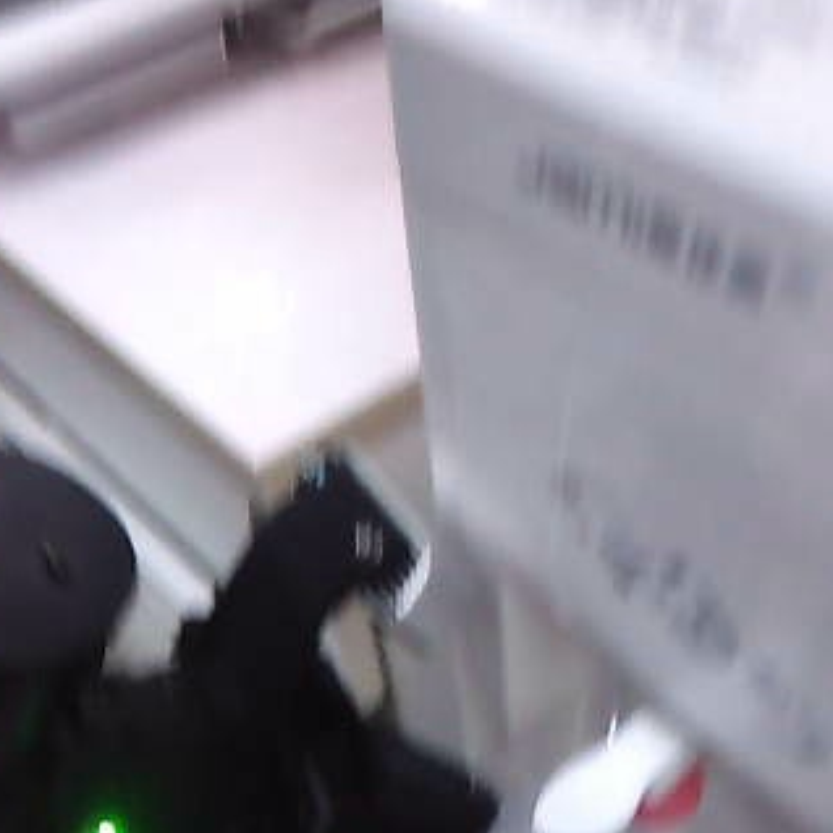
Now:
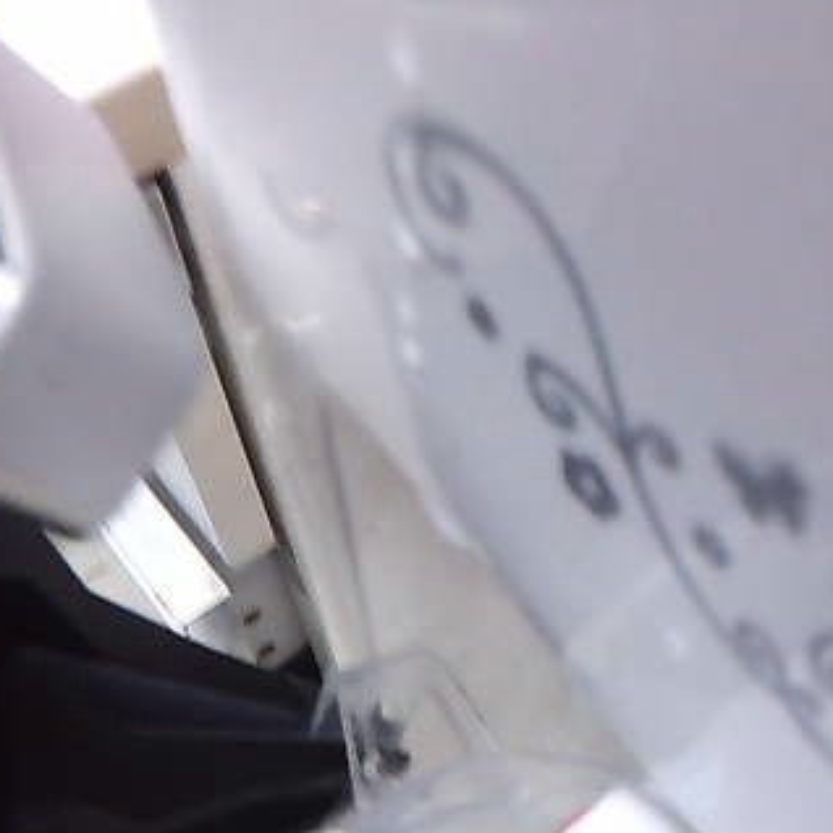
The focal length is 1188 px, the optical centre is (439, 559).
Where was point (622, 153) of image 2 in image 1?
[626, 485]
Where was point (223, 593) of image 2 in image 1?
hidden
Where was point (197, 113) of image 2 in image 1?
[458, 463]
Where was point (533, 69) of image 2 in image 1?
[600, 464]
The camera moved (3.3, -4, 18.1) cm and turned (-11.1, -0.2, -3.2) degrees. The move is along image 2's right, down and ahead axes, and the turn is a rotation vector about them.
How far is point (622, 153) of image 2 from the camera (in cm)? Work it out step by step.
Match in image 1: (626, 485)
Lens distortion: small
Without the rotation = (626, 485) rotated by (11.1, 0.2, 3.2) degrees = (647, 259)
Shift in y = 259 − 153 = 106 px
Pixels from centre = 259 − 559 = -300 px
Depth = (focal length × move down − pixels from centre × move ahead) / shift = (1188 × (-4) − (-300) × 18.1) / 106 = (-4752 − (-5430)) / 106 = 678 / 106 = 6.4 cm
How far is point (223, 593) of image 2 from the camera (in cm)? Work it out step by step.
Match in image 1: hidden, so can't triangulate
Depth ≈ 41.7 cm
